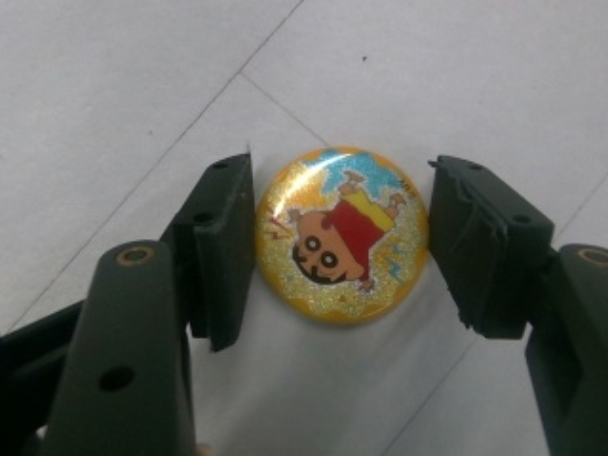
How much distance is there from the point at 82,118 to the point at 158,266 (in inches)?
2.43

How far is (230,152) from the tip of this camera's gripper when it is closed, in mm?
31

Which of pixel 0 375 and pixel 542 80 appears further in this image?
pixel 542 80

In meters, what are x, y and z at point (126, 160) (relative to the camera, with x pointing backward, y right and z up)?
(-0.109, -0.046, 0.018)

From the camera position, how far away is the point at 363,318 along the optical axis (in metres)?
0.100

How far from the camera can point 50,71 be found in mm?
111

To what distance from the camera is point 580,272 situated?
0.221 feet

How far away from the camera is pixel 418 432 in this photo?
0.337 ft

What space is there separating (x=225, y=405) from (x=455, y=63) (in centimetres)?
10.7

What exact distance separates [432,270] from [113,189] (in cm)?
8.5

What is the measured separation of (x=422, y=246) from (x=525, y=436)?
0.055 metres

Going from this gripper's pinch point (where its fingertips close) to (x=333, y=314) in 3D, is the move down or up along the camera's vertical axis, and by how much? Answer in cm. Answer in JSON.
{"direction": "down", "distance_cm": 2.6}

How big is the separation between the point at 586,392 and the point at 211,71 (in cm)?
10.6

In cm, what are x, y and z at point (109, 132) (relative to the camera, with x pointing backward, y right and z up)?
(-10.9, -5.1, 2.5)

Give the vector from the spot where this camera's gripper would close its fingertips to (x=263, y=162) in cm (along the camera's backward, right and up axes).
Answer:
(0.0, -1.8, 1.3)

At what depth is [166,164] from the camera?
10.8cm

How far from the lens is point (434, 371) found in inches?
4.08

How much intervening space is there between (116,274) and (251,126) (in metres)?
0.055

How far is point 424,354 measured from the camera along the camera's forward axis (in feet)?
0.341

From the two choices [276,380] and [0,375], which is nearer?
[0,375]

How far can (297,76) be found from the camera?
0.109 meters

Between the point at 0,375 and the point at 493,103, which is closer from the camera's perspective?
the point at 0,375

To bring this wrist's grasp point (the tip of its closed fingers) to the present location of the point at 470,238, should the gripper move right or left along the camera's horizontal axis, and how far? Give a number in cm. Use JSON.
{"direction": "right", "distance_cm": 2.5}

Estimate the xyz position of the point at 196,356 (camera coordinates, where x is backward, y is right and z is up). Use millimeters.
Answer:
(-105, -27, -32)

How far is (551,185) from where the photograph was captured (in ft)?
0.347
